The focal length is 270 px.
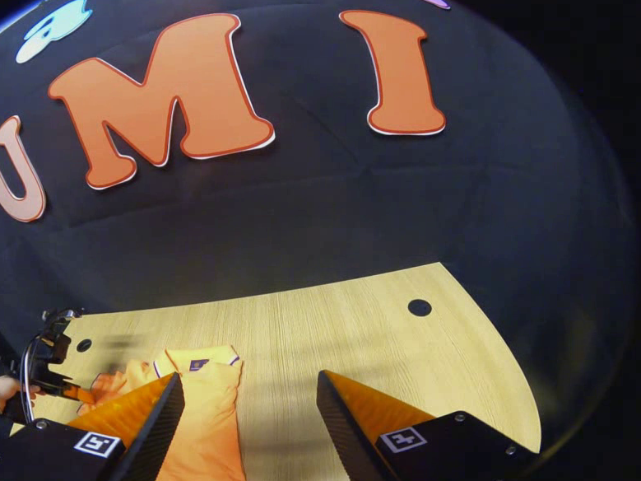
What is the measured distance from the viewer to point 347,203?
1.593 feet

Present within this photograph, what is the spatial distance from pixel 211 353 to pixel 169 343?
0.122 meters

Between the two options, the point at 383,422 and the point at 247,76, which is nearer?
the point at 383,422

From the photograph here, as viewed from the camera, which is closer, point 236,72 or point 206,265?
point 236,72

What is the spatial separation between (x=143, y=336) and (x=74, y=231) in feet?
1.086

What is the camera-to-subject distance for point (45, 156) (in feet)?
0.885

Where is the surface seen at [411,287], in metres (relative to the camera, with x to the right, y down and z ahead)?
(0.215, 0.113, 0.580)

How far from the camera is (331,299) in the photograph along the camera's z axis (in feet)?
1.887

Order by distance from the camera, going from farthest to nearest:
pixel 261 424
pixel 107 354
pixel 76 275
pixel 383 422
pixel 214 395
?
pixel 76 275 > pixel 107 354 > pixel 214 395 > pixel 261 424 > pixel 383 422

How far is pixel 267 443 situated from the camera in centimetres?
26.6

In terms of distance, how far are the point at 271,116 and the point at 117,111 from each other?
253mm

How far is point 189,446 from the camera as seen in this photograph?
23.4cm

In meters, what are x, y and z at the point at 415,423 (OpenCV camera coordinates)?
(0.047, 0.080, 0.079)

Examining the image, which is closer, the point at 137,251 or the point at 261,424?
the point at 261,424

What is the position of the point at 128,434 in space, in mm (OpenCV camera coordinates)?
(-64, 82, 51)

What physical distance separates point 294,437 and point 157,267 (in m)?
0.478

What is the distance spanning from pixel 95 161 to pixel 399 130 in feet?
1.753

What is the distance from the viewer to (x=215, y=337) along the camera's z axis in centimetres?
47.9

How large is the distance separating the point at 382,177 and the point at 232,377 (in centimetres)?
47.7

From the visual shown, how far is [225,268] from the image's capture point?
0.532 meters

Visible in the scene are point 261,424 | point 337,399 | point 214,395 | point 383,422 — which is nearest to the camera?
point 383,422

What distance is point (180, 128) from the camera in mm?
338

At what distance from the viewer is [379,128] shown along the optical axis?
1.314 feet
